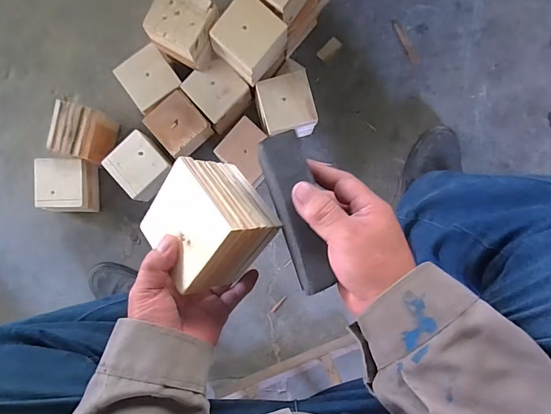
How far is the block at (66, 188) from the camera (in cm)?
75.2
